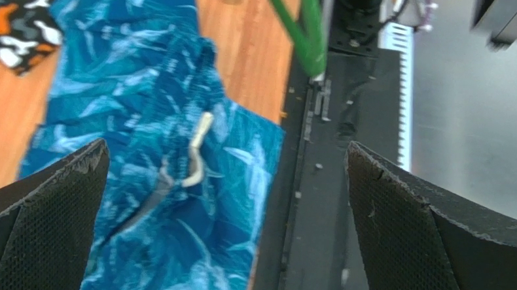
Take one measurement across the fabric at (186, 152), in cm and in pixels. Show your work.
Physical span ≈ 25.6 cm
Edge pixels: (42, 125), (274, 169)
Span in pixels = √((274 - 42)² + (169 - 125)²) = 236 px
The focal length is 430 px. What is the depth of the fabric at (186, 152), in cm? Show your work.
Distance = focal length · physical span / span in pixels = 430 · 25.6 / 236 = 46.6 cm
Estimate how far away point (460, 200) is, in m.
0.095
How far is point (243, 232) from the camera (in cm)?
43.1
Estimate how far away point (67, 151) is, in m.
0.449
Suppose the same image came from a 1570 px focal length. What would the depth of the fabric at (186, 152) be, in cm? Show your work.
Distance = focal length · physical span / span in pixels = 1570 · 25.6 / 236 = 170.3 cm
